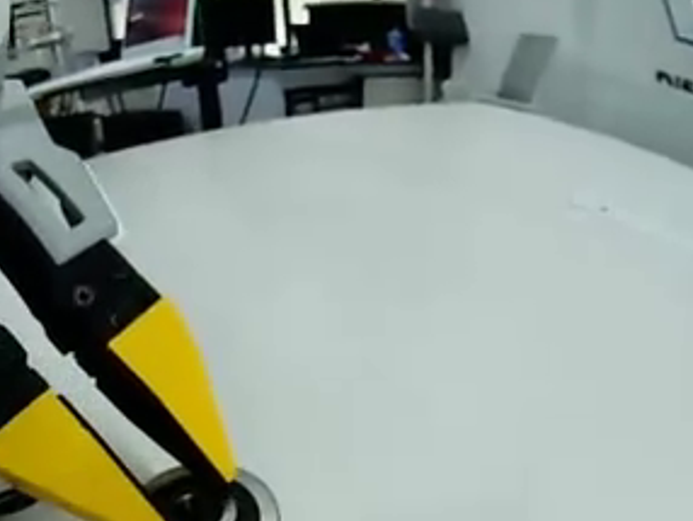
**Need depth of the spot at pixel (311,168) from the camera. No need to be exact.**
approximately 47 centimetres

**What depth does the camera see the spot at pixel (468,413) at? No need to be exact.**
approximately 19 centimetres

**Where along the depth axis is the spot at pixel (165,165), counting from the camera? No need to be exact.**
approximately 48 centimetres

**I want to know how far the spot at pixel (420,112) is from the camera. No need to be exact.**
approximately 82 centimetres

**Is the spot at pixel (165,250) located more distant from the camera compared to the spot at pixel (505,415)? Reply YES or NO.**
YES

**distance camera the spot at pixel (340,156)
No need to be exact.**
approximately 52 centimetres

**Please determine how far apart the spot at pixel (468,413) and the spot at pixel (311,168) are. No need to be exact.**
approximately 33 centimetres

